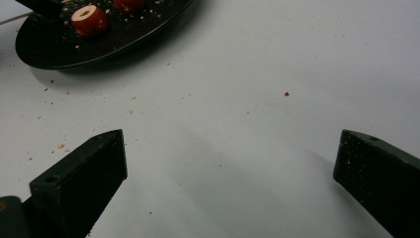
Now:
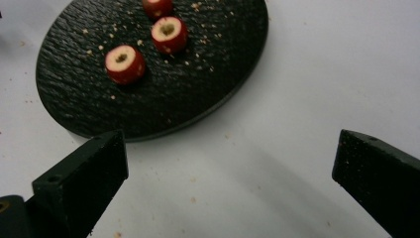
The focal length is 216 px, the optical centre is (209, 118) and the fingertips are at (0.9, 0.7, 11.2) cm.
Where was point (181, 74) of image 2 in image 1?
[136, 25]
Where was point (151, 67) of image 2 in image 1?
[112, 23]
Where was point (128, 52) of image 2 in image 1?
[91, 9]
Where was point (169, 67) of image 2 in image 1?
[128, 23]
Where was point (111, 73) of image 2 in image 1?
[75, 24]
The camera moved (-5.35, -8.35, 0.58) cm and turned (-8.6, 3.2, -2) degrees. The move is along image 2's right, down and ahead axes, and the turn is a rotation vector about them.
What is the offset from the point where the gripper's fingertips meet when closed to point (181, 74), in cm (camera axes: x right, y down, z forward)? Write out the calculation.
In image 1: (136, 25)
Lens distortion: small
Without the rotation = (136, 25) rotated by (8.6, -3.2, 2) degrees = (120, -22)
Disparity in y = -22 − 74 = -96 px
Pixels from centre = -22 − 118 = -140 px
Depth = (focal length × move down − pixels from centre × move ahead) / disparity = (216 × (-8.35) − (-140) × 0.58) / (-96) = (-1803.6 − (-81.2)) / (-96) = -1722.4 / (-96) = 17.9 cm
Right of the camera = (x − centre x) × depth / focal length = (181 − 209) × 17.9 / 216 = -2.3 cm
Down from the camera = (y − centre y) × depth / focal length = (74 − 118) × 17.9 / 216 = -3.6 cm
From the fingertips = (right, down, depth) − fingertips = (-2.3, -3.6, 17.9) − (0.9, 0.7, 11.2) = (-3.2, -4.3, 6.7) cm
Would closing now pinch that exact spot? no
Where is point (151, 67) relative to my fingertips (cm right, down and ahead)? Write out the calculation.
In image 1: (112, 23)
Lens distortion: small
Without the rotation = (112, 23) rotated by (8.6, -3.2, 2) degrees = (92, -26)
Disparity in y = -26 − 67 = -93 px
Pixels from centre = -26 − 118 = -144 px
Depth = (focal length × move down − pixels from centre × move ahead) / disparity = (216 × (-8.35) − (-144) × 0.58) / (-93) = (-1803.6 − (-83.52)) / (-93) = -1720.08 / (-93) = 18.5 cm
Right of the camera = (x − centre x) × depth / focal length = (151 − 209) × 18.5 / 216 = -5.0 cm
Down from the camera = (y − centre y) × depth / focal length = (67 − 118) × 18.5 / 216 = -4.4 cm
From the fingertips = (right, down, depth) − fingertips = (-5.0, -4.4, 18.5) − (0.9, 0.7, 11.2) = (-5.9, -5.1, 7.3) cm
Would closing now pinch that exact spot? no
